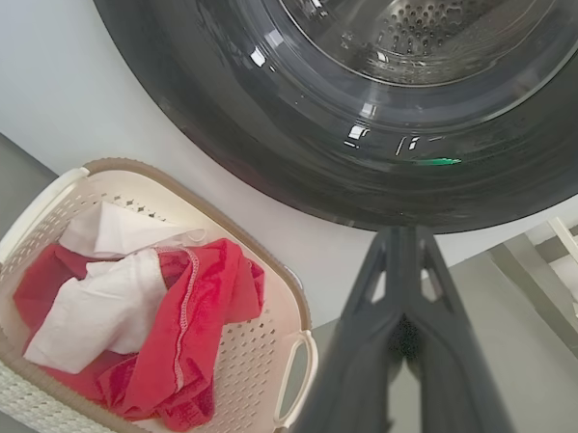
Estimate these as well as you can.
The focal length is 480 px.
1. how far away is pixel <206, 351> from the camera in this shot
approximately 433 millimetres
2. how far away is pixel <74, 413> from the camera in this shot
approximately 379 millimetres
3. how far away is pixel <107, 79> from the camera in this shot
approximately 475 millimetres
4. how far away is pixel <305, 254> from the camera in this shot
approximately 569 millimetres
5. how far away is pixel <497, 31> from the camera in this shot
approximately 366 millimetres
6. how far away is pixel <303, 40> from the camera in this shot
approximately 434 millimetres
